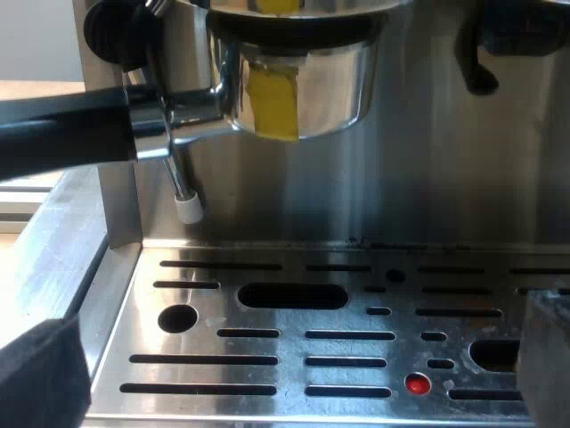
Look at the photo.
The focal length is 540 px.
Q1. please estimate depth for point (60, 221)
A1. 32.9 centimetres

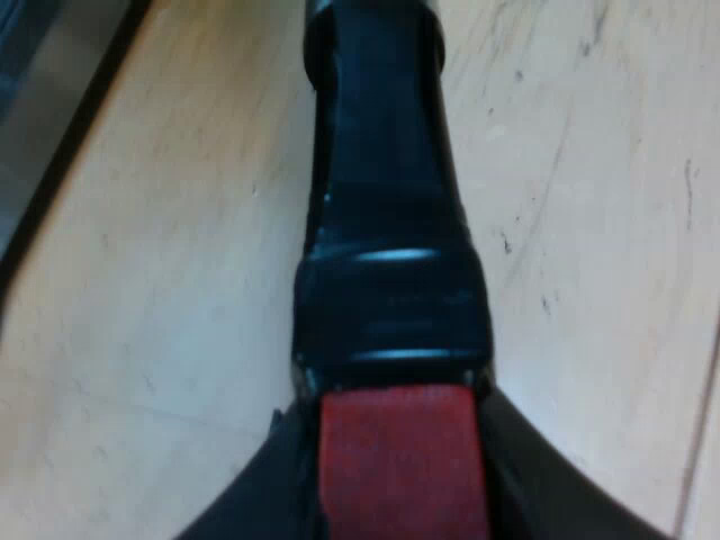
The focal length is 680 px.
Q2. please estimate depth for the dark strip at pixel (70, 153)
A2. 26.9 centimetres

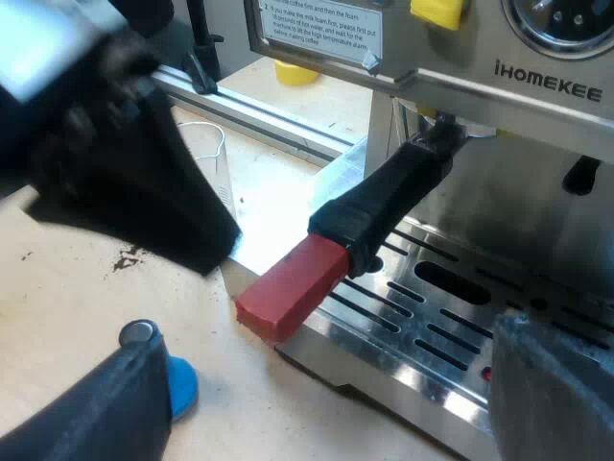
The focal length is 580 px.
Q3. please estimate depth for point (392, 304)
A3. 39.6 centimetres

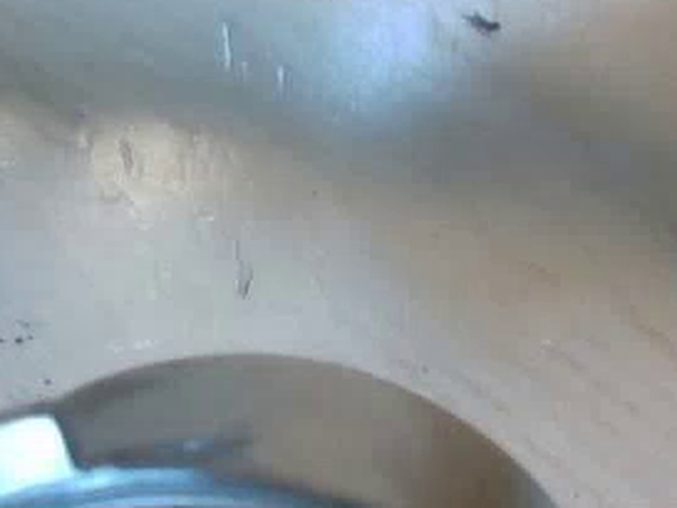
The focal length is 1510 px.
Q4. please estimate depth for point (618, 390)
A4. 24.8 centimetres

